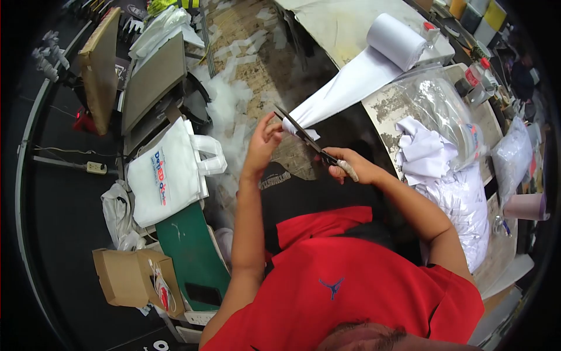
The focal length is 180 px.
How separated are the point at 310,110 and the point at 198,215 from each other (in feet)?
1.59

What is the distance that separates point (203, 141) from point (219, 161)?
95mm

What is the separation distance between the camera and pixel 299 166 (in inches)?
48.97

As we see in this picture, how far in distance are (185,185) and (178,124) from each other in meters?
0.22

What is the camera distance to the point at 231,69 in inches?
60.83

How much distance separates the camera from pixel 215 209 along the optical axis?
1.38 meters

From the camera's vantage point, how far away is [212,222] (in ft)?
4.55

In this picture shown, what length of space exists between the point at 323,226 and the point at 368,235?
132mm

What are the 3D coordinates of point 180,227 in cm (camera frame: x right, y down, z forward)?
(-37.1, 20.5, 56.7)

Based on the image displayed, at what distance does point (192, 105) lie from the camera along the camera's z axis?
157.6 cm

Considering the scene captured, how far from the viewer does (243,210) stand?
1.284 ft

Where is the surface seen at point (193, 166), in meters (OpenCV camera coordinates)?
(-0.280, -0.017, 0.528)

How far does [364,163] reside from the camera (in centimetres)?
34.4

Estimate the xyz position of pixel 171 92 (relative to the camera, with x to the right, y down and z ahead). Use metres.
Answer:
(-0.509, -0.367, 0.668)

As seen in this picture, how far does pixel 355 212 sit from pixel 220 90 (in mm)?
1586

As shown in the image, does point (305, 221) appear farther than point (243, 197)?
Yes

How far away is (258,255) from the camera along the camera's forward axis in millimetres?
365

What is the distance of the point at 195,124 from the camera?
1.27 m

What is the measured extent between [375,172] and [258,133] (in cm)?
26.9
